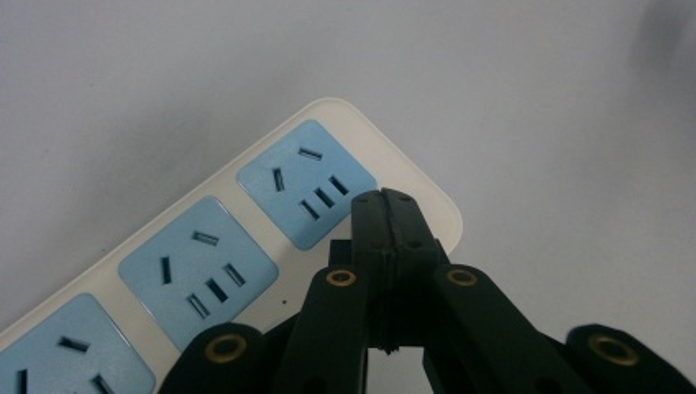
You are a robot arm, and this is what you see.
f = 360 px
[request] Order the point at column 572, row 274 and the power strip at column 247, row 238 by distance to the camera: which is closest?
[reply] The power strip at column 247, row 238.
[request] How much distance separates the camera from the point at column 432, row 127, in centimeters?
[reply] 16.4 cm.
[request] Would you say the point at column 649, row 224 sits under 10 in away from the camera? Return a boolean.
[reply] True
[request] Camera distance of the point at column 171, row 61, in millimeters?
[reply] 159 mm.
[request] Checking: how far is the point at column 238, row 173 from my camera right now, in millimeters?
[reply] 115 mm.
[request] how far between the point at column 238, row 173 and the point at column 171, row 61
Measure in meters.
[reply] 0.083 m.
